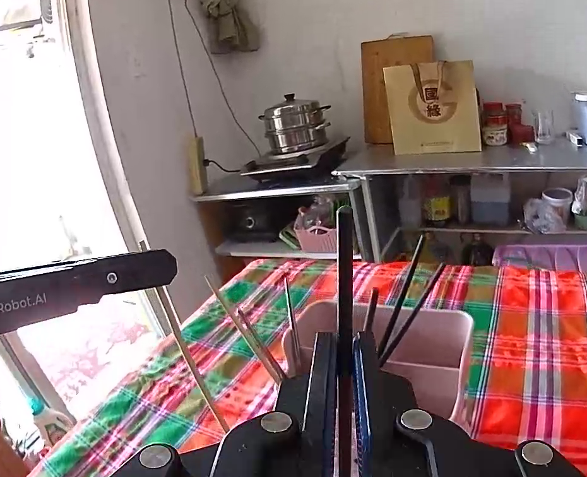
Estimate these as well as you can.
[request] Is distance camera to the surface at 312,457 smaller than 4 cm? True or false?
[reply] false
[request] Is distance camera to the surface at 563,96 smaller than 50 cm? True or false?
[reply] false
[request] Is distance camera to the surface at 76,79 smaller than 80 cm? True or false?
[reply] false
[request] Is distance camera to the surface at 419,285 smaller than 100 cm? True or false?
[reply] true
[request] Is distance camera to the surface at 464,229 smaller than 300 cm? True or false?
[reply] true
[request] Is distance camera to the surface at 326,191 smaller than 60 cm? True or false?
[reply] false
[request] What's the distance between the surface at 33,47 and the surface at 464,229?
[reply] About 275.7 cm.
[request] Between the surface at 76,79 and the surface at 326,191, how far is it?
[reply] Straight line: 103.0 cm.
